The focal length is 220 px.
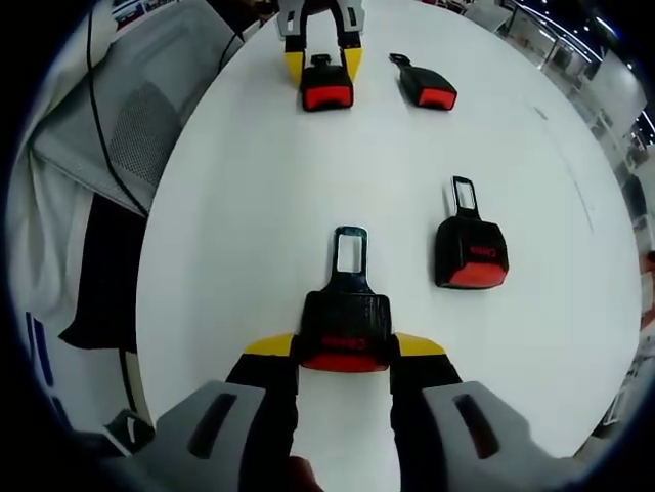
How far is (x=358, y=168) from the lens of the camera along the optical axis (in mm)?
168

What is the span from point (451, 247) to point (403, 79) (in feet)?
0.704

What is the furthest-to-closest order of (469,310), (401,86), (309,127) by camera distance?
(401,86) → (309,127) → (469,310)

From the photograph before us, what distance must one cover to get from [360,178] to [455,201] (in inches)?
3.05

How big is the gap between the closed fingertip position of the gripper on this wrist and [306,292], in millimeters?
40

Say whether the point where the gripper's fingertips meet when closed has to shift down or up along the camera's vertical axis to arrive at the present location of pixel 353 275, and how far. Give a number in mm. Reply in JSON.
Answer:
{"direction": "up", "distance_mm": 43}

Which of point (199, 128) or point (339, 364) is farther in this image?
point (199, 128)

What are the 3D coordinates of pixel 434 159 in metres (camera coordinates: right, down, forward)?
(0.091, -0.078, 0.173)

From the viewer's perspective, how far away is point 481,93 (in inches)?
8.92

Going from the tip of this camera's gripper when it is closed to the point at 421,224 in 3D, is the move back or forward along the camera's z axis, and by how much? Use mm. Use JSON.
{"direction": "forward", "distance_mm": 26}

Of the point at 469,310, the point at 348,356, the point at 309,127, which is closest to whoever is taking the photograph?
the point at 348,356

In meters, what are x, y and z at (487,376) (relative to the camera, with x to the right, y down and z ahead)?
(0.117, 0.100, 0.112)

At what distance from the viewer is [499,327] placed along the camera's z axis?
0.124m

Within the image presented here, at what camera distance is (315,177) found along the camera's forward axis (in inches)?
6.53

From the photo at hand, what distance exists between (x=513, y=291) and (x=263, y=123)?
0.281 metres

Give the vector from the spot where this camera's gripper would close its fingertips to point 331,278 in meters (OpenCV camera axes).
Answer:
(-0.006, -0.041, 0.010)

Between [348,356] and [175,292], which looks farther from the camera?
[175,292]

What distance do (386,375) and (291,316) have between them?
73 mm

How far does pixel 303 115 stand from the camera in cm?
19.3

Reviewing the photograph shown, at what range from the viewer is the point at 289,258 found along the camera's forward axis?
0.476ft

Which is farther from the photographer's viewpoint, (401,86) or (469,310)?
(401,86)

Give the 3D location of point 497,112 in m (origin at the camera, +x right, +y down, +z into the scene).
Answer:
(0.249, -0.202, 0.212)

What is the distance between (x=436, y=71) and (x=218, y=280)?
410 millimetres

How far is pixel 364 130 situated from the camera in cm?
18.4

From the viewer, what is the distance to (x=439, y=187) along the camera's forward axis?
0.163 m

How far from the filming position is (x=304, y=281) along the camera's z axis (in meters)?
0.140

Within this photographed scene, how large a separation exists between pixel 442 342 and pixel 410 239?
0.077 m
